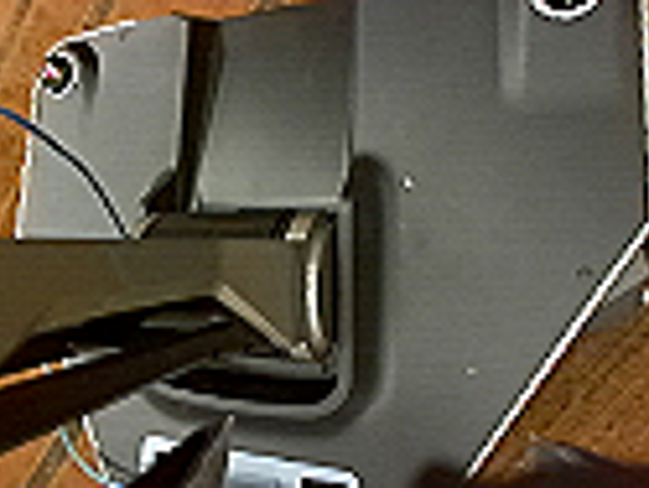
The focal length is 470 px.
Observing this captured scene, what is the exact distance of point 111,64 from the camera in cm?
53.5

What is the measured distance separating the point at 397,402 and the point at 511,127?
246mm

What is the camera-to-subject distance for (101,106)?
0.533m

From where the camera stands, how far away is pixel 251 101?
50.9 cm

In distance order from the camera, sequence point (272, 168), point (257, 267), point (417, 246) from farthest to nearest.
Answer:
point (272, 168), point (417, 246), point (257, 267)

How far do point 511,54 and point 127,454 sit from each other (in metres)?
0.529

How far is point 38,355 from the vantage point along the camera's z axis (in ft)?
0.636

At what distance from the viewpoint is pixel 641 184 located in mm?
362

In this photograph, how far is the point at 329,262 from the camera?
36.5 centimetres

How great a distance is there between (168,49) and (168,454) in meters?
0.502

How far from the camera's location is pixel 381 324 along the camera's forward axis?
1.306 feet

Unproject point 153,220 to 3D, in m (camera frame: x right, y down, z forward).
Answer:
(-0.143, -0.020, 0.386)

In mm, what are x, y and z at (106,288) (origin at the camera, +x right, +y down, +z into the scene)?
(-84, 17, 178)

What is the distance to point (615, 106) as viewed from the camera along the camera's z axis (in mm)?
372

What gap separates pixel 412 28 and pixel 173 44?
10.29 inches

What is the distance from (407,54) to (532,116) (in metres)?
0.120

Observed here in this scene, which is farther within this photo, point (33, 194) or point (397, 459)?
point (33, 194)

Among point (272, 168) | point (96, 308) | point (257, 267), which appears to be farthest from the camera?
point (272, 168)

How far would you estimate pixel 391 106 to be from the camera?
1.379 feet

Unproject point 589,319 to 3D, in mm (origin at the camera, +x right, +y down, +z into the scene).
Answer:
(203, 58, 368)

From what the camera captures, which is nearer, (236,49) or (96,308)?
(96,308)

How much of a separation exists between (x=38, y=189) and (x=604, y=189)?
22.79 inches

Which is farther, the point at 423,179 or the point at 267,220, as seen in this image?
the point at 423,179
